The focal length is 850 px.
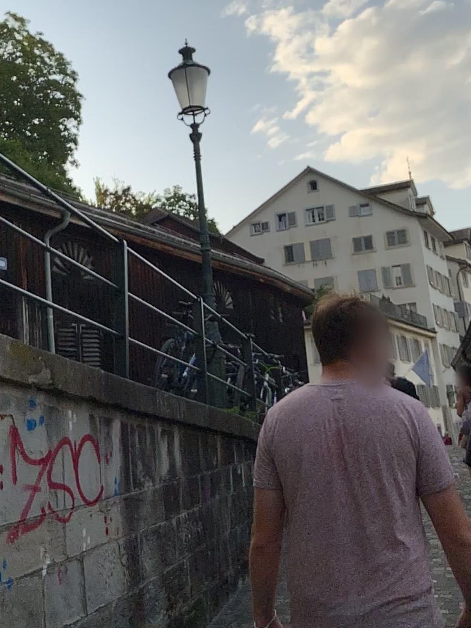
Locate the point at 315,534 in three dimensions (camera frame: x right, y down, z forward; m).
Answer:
(0.21, 0.57, 2.26)

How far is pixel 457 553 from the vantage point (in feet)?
7.22

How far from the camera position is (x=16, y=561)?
3433 millimetres

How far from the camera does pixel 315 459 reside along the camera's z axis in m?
2.29

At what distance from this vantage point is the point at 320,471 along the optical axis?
2280 mm

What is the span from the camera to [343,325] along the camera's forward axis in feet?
8.01

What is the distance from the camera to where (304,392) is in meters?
2.40

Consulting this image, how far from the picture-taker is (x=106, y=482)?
15.0 ft

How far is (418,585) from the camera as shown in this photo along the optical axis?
2.22 meters

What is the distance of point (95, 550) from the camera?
4.31 metres
